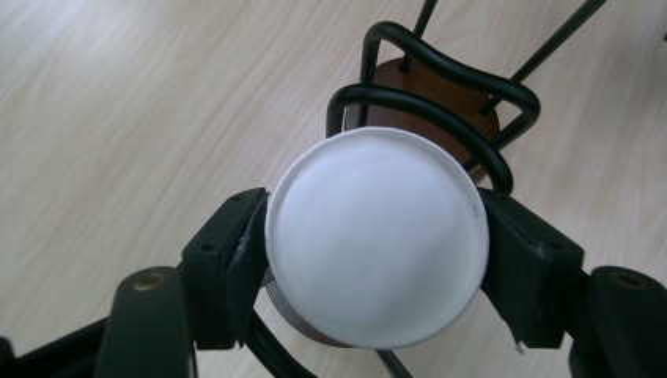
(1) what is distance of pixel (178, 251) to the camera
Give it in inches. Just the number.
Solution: 8.7
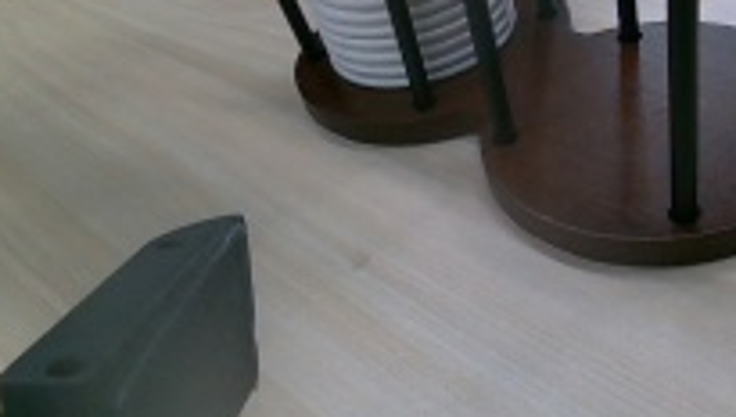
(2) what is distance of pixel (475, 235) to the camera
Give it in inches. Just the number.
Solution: 8.9
